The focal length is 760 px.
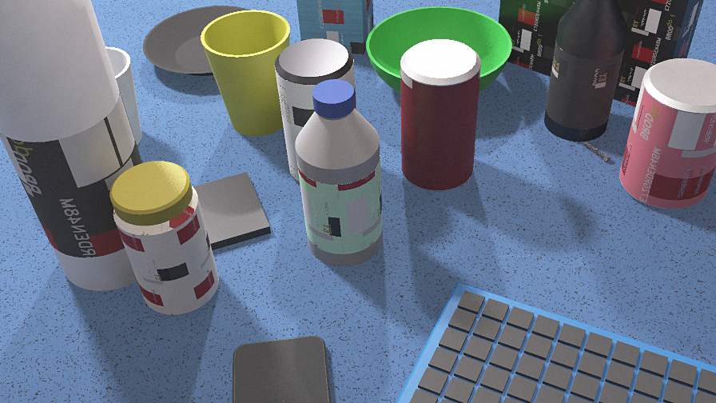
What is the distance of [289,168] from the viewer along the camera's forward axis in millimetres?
702

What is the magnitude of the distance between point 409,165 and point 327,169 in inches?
5.55

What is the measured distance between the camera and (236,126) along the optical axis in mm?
755

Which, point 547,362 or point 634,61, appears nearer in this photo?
point 547,362

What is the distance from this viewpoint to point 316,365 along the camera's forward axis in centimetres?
54.4

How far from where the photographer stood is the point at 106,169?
54.6cm

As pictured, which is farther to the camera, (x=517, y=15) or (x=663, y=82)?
(x=517, y=15)

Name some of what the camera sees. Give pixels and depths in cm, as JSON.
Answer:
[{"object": "can", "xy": [672, 135], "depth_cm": 59.9}, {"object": "bottle", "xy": [340, 178], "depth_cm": 55.8}, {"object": "jar", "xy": [165, 237], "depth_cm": 53.1}]

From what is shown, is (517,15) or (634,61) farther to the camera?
(517,15)

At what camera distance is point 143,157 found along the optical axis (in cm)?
73.9

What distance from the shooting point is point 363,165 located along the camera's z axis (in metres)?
0.557

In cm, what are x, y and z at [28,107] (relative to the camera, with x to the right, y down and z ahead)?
(-21.3, -6.1, 49.1)

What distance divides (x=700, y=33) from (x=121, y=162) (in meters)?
0.652

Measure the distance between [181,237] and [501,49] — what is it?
41.2 cm

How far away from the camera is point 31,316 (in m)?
0.601

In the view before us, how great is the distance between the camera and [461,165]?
0.665m

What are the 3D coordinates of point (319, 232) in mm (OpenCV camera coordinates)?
(-31, 25, 604)

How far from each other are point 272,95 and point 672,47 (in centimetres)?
37.5
